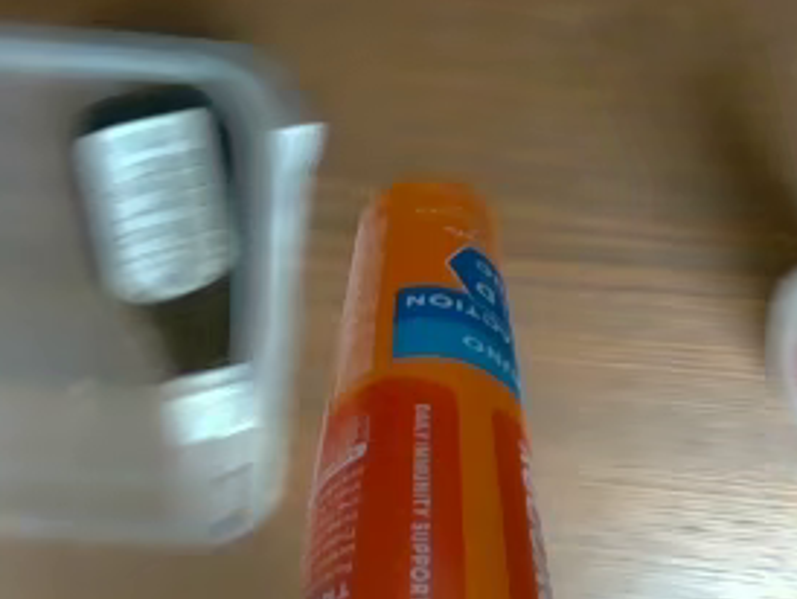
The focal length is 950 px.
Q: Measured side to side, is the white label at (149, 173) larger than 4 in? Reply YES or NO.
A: NO
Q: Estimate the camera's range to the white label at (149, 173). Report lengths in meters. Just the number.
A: 0.292
